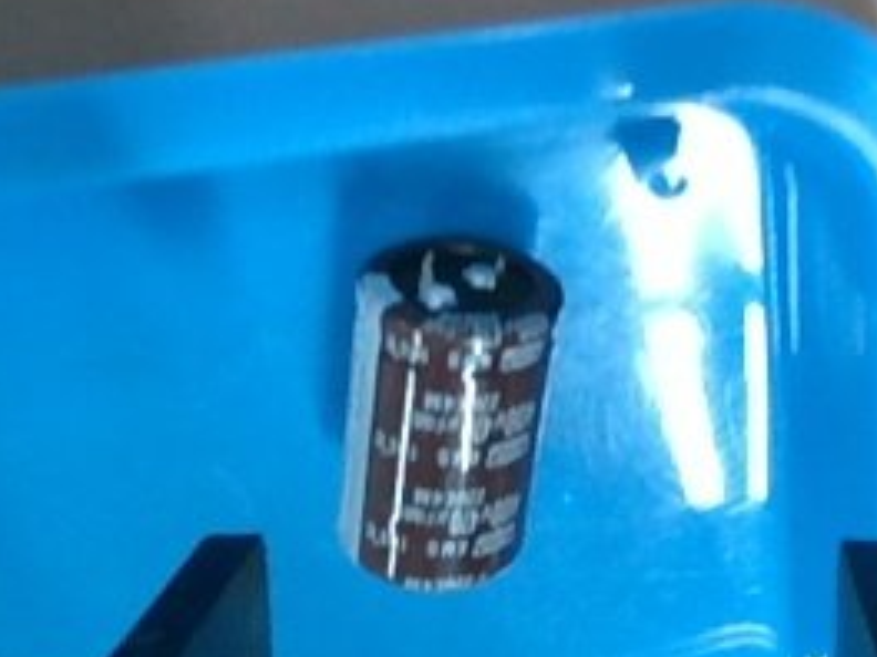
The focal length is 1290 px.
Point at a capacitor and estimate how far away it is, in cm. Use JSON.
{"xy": [460, 310], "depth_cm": 18.4}
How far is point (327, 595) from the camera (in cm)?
22.7
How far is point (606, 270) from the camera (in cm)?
21.0
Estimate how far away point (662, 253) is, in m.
0.210
